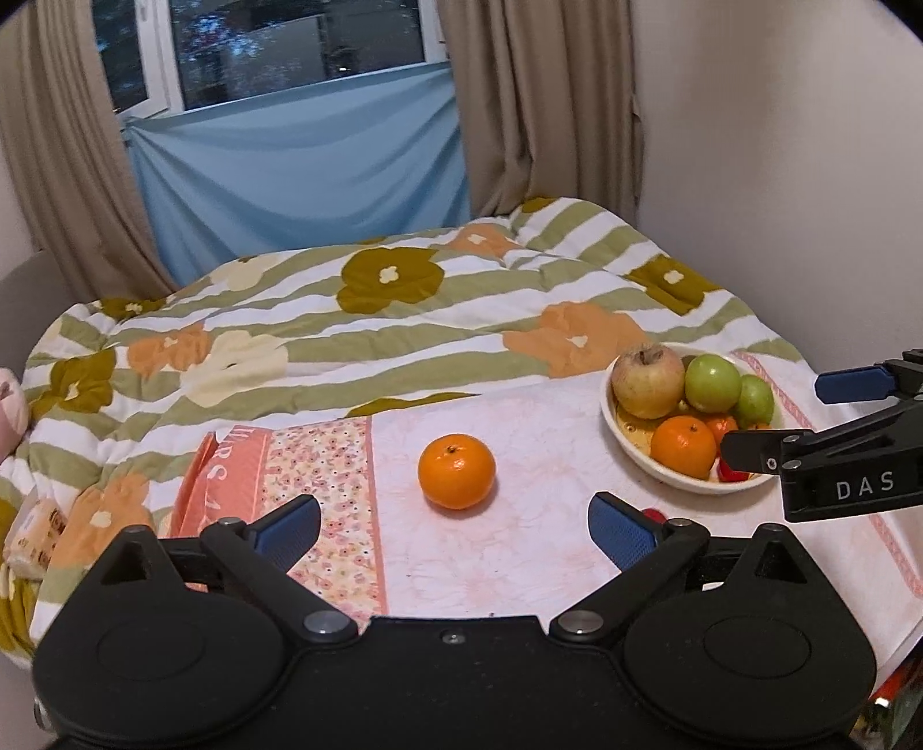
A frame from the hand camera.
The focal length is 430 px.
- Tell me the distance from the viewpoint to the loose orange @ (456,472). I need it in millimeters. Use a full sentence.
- The loose orange @ (456,472) is at a depth of 316 mm.
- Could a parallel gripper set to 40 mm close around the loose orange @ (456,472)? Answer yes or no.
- no
